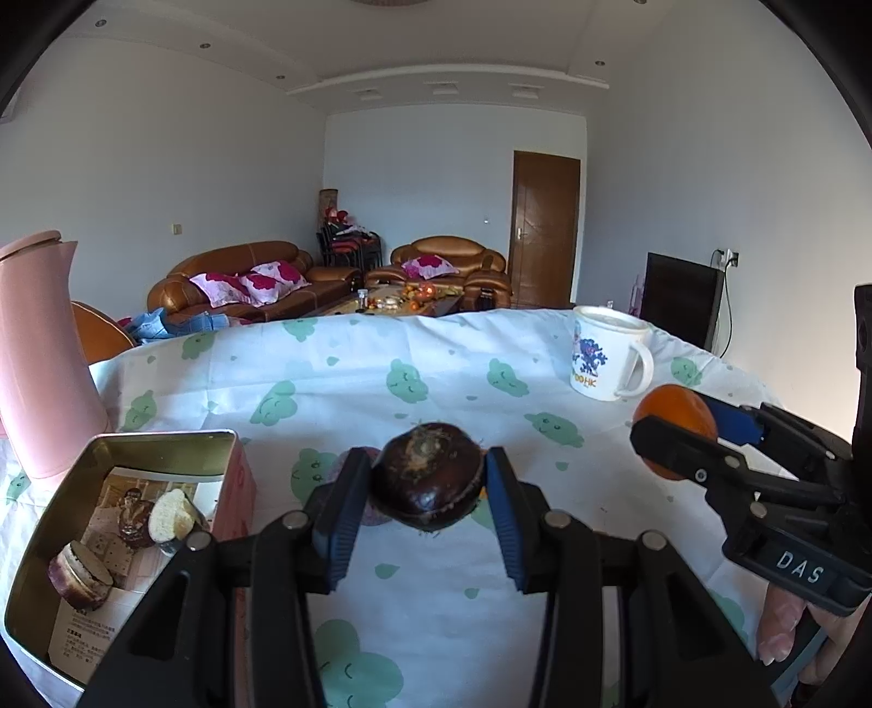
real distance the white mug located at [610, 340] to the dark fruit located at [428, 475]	304 millimeters
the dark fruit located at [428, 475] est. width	38 millimeters
